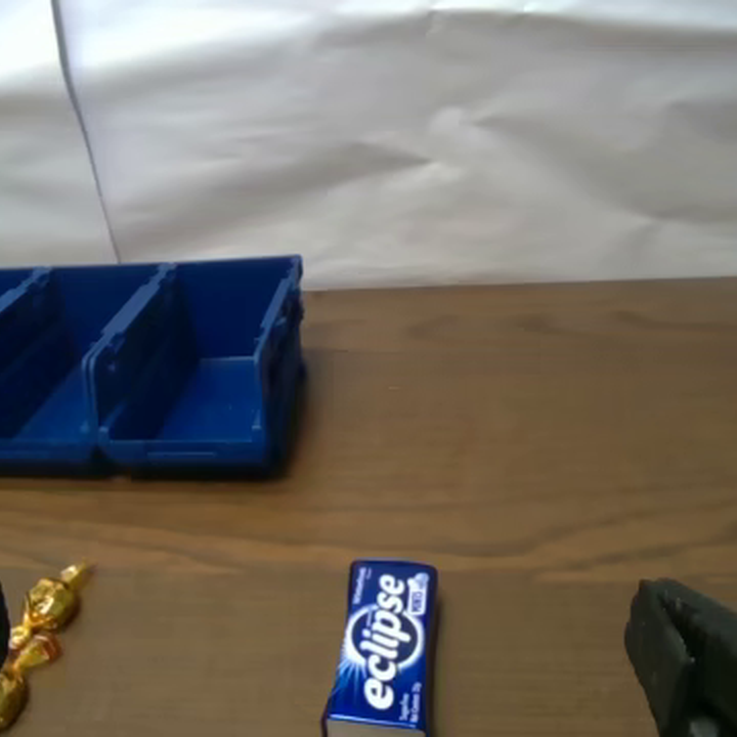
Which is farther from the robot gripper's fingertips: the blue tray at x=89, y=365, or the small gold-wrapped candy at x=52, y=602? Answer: The blue tray
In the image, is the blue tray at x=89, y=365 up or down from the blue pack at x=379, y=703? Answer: Up
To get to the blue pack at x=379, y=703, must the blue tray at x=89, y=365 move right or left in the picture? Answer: Right
